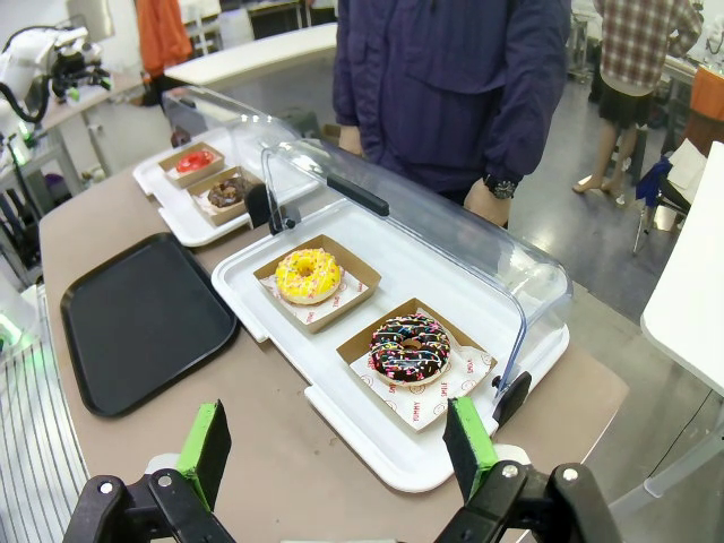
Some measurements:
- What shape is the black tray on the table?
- A rectangle with rounded corners
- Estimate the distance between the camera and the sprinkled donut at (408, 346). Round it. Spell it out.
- Forty-six centimetres
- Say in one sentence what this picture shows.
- Your gripper is over a table where donuts in cardboard boxes are set out on white trays with clear covers, with a person standing on the far side.
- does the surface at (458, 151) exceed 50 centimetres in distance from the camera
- Yes
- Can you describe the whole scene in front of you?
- Your two gripper fingers, with green on them, reach toward a tan table holding a black tray and white trays with clear covers. Donuts in small cardboard boxes sit on the white trays, some topped with icing and sprinkles. A person in a dark blue jacket stands behind the table, and another person, a robot arm and more tables are visible in the background.
